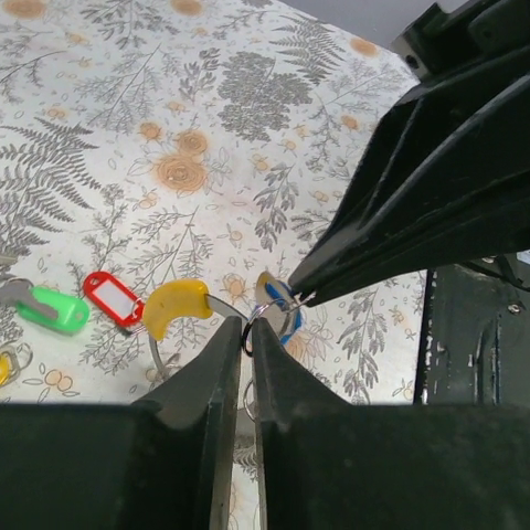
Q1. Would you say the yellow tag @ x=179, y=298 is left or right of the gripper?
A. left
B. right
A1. A.

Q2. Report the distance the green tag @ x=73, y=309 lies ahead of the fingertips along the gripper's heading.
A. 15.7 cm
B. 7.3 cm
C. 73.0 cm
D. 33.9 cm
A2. B.

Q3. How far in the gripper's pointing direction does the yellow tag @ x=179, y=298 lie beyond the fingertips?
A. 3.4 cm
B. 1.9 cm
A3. A.

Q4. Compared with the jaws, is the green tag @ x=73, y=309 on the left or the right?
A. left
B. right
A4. A.

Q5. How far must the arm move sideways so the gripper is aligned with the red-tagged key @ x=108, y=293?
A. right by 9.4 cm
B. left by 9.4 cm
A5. B.

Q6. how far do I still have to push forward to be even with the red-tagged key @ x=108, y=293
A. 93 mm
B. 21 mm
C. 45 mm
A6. A.

